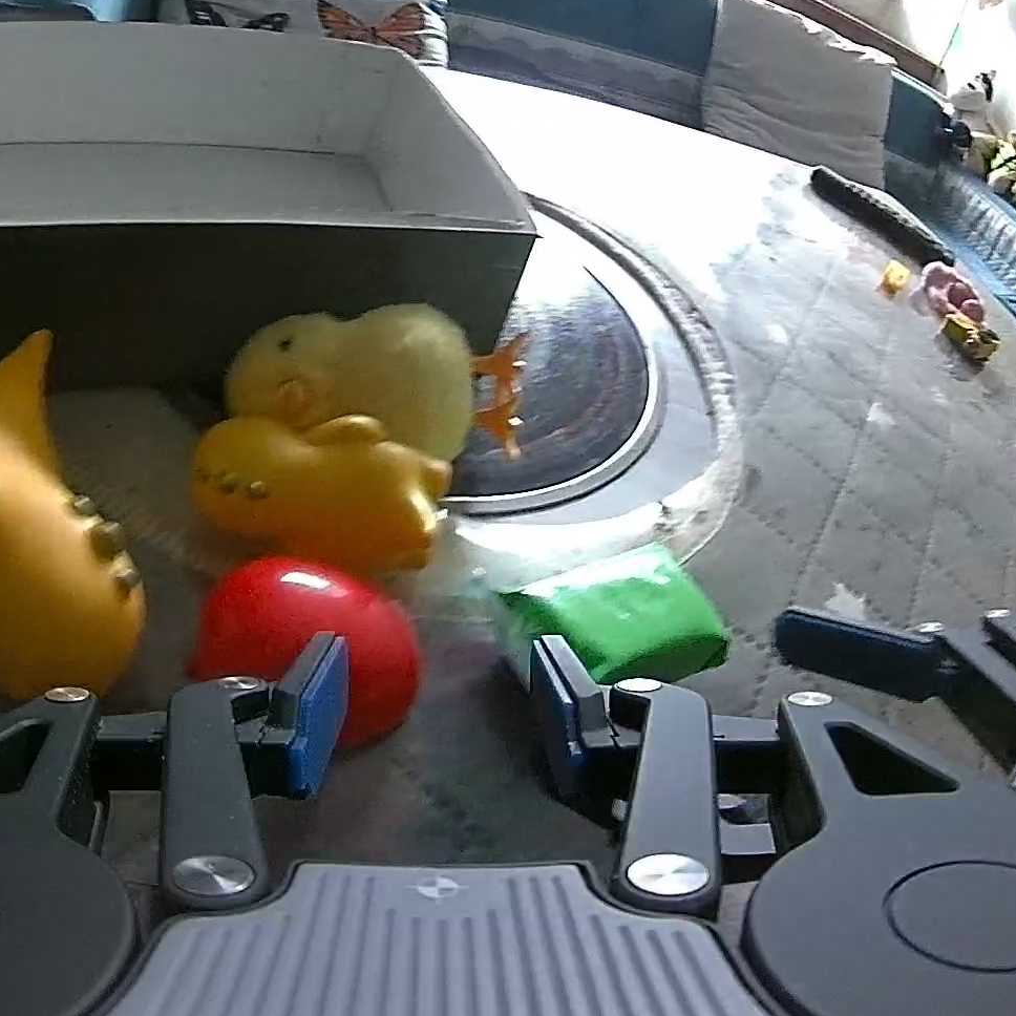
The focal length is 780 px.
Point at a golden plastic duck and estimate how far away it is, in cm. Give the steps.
Pixel: (339, 494)
Endpoints: (195, 450), (436, 514)
Span in pixels = sqrt((436 - 195)^2 + (514 - 450)^2) = 249 px
Real span ≈ 6.6 cm
Distance = focal length * real span / span in pixels = 780 * 6.6 / 249 = 20.7 cm
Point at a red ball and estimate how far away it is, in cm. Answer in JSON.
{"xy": [263, 613], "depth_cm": 17.4}
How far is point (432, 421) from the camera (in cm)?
22.6
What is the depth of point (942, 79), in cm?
205.3
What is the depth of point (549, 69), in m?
1.73
